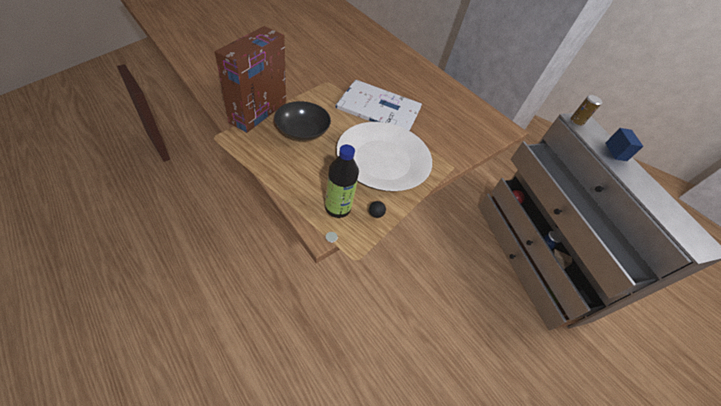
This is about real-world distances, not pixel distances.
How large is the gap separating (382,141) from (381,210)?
0.267 metres

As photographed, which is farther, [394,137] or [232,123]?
[394,137]

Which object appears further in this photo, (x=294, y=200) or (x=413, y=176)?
(x=413, y=176)

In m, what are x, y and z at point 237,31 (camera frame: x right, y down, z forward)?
(-0.434, -0.605, 1.187)

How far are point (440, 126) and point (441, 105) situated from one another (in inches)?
4.53

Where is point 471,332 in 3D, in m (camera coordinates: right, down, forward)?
(0.521, 0.604, 1.571)

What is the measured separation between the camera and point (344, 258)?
1.706 metres

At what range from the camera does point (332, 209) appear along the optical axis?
29.19 inches

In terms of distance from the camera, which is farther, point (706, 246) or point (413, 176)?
point (706, 246)

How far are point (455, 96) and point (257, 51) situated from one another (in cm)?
67.7

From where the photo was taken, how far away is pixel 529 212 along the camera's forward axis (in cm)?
189.5

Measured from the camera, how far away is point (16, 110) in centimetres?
197.3

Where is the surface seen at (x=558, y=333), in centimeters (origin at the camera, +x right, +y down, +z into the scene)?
(96.0, 63.5, 163.1)

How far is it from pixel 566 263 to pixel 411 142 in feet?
3.951

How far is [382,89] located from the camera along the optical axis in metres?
1.080

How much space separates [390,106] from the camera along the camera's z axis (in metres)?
1.031

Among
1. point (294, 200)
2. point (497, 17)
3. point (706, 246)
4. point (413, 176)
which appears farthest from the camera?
point (497, 17)

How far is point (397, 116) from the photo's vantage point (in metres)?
1.006

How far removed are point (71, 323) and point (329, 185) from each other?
1.371m

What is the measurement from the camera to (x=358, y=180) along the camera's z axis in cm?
80.7

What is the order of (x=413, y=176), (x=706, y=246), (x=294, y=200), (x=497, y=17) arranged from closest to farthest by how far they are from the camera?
(x=294, y=200) → (x=413, y=176) → (x=706, y=246) → (x=497, y=17)

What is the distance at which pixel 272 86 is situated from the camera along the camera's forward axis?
34.82 inches

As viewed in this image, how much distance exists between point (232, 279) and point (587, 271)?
63.26 inches
